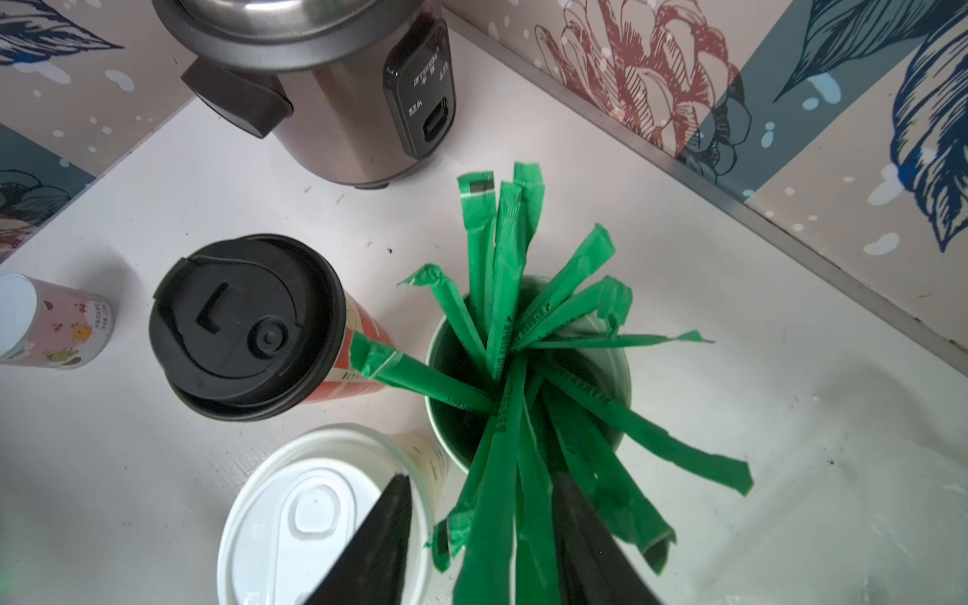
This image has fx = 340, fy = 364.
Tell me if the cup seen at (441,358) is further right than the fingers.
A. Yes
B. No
B
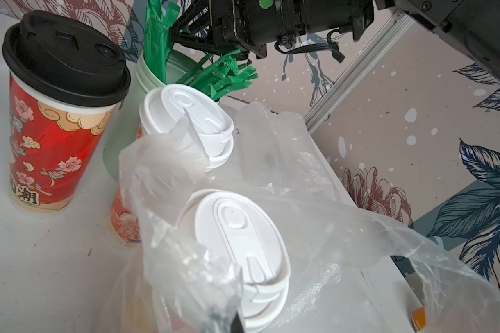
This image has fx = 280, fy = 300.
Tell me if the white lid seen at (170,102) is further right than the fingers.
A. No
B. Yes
A
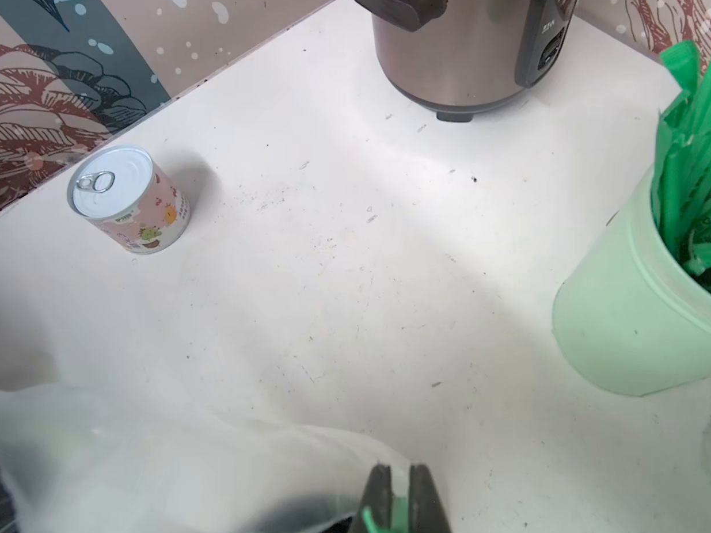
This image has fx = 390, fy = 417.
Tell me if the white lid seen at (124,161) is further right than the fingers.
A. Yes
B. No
B
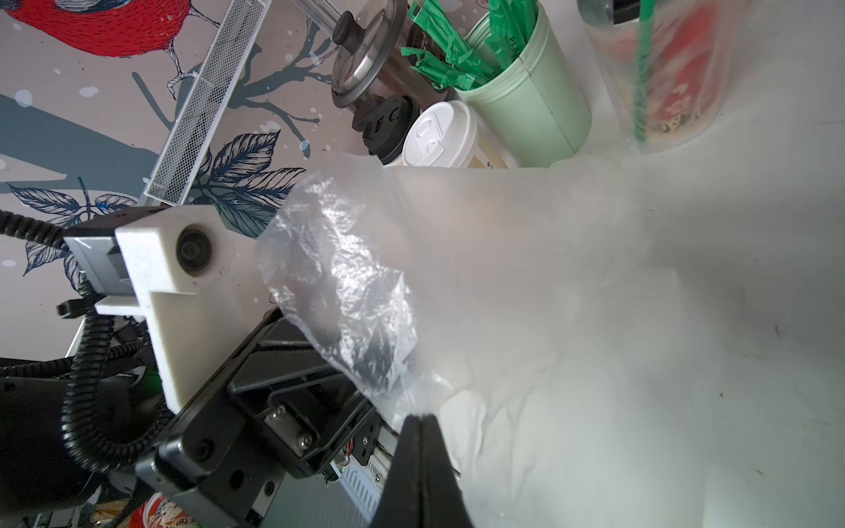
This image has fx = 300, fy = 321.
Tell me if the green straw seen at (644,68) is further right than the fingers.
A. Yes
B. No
A
